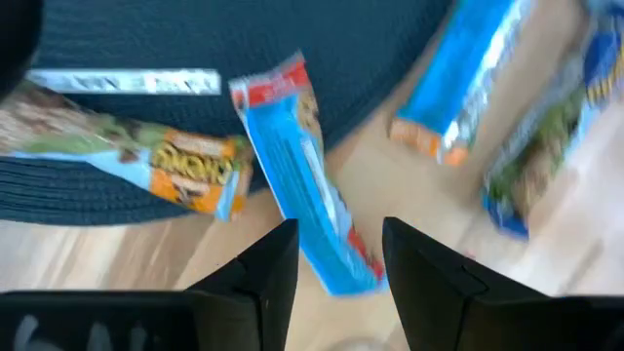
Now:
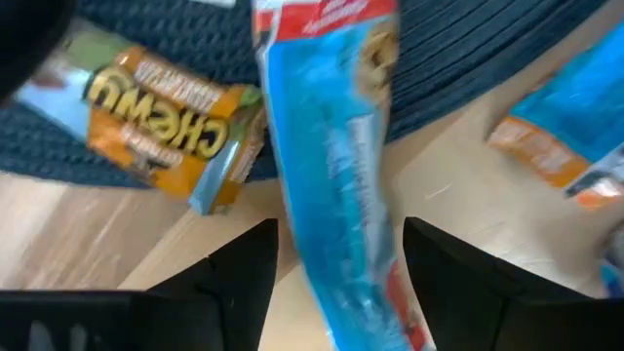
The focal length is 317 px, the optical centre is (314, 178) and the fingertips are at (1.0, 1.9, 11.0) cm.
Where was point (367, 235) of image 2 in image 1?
[326, 207]
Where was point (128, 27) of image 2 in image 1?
[158, 118]
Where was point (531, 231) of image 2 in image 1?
[438, 189]
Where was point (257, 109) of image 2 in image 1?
[247, 149]
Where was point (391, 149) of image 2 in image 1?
[331, 155]
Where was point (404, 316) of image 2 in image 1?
[364, 254]
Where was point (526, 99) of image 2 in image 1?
[401, 107]
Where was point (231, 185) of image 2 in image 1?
[239, 199]
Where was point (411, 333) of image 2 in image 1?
[373, 265]
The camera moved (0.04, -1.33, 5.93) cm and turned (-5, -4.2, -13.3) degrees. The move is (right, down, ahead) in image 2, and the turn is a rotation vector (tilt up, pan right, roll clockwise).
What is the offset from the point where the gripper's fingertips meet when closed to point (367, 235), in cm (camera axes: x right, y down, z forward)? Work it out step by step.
Match in image 1: (326, 207)
Lens distortion: small
Without the rotation = (326, 207) rotated by (5, 4.2, 13.3) degrees = (345, 184)
Parallax in y = 184 - 235 = -51 px
Pixels from centre = 184 - 178 = 6 px
Depth = (focal length · move down - pixels from centre · move ahead) / parallax = (317 · (-1.33) - 6 · 5.93) / (-51) = (-421.61 - 35.58) / (-51) = -457.19 / (-51) = 9.0 cm
Right of the camera = (x - centre x) · depth / focal length = (367 - 314) · 9.0 / 317 = 1.5 cm
Down from the camera = (y - centre y) · depth / focal length = (235 - 178) · 9.0 / 317 = 1.6 cm
Offset = (right, down, depth) - fingertips = (1.5, 1.6, 9.0) - (1.0, 1.9, 11.0) = (0.5, -0.3, -2.0) cm
Between the fingers? yes
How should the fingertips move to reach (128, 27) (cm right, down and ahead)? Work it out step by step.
Match in image 1: (158, 118)
Lens distortion: small
Without the rotation = (158, 118) rotated by (5, 4.2, 13.3) degrees = (203, 60)
Parallax in x = 203 - 128 = 75 px
Pixels from centre = 203 - 314 = -111 px
Depth = (focal length · move right - pixels from centre · move ahead) / parallax = (317 · 0.04 - (-111) · 5.93) / 75 = (12.68 - (-658.23)) / 75 = 670.91 / 75 = 8.9 cm
Right of the camera = (x - centre x) · depth / focal length = (128 - 314) · 8.9 / 317 = -5.2 cm
Down from the camera = (y - centre y) · depth / focal length = (27 - 178) · 8.9 / 317 = -4.2 cm
Offset = (right, down, depth) - fingertips = (-5.2, -4.2, 8.9) - (1.0, 1.9, 11.0) = (-6.2, -6.1, -2.1) cm
Between the fingers? no
